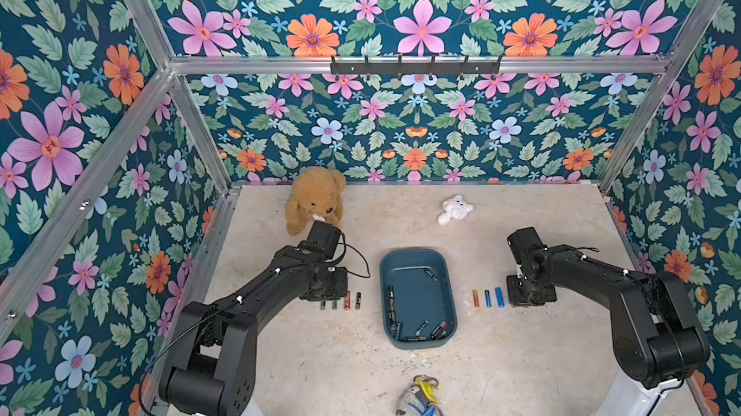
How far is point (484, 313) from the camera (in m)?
0.959
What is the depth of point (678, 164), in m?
0.953
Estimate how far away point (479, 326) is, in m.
0.938
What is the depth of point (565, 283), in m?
0.676
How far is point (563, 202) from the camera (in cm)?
120.0
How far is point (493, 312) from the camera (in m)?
0.963
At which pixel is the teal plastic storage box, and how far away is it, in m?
(419, 299), 0.975 m
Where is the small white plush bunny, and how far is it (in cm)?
(454, 207), 113.1 cm
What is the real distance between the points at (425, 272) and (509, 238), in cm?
25.1
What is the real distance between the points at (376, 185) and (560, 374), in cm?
72.2
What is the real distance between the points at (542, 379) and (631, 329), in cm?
41.5
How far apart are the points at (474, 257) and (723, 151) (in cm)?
58.1
